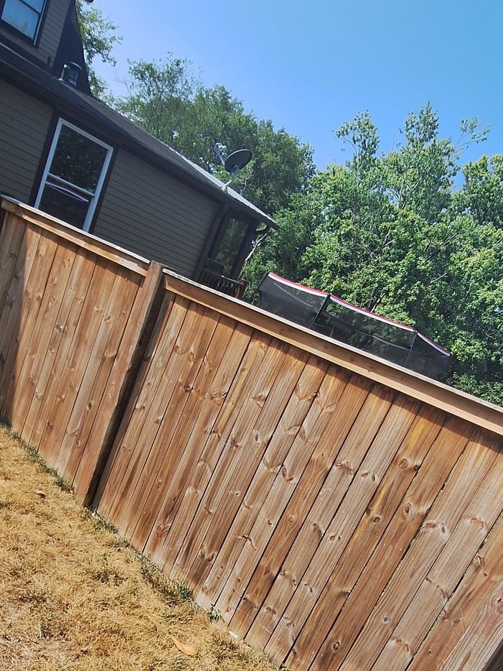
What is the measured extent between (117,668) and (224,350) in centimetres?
189

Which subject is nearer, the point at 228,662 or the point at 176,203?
the point at 228,662

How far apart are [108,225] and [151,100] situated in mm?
40213

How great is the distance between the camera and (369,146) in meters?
34.9

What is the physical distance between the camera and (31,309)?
485 centimetres

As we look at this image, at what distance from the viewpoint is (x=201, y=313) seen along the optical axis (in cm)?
362

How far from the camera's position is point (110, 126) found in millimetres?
11005

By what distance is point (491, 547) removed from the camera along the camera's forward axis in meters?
2.37

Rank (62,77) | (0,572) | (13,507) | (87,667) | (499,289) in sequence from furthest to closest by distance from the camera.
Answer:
(499,289), (62,77), (13,507), (0,572), (87,667)

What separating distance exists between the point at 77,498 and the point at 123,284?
1.62 m

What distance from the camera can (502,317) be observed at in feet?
92.5

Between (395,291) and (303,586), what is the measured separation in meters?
25.4

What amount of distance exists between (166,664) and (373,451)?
1.57 m

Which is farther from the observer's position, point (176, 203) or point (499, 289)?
point (499, 289)

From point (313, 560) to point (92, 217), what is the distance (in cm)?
958

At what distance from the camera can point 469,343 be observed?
92.8ft

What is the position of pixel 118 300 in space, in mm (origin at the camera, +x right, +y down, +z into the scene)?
(-945, -197, 4080)

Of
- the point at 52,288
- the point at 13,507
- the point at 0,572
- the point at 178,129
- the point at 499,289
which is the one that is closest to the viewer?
the point at 0,572

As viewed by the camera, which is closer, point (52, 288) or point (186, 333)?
point (186, 333)

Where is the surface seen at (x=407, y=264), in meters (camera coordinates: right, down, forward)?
(7.49, -3.08, 27.18)

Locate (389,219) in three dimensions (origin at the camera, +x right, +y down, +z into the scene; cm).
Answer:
(687, -533, 2861)

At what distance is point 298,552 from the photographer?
2.95 meters

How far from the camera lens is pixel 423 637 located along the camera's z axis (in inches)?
96.9
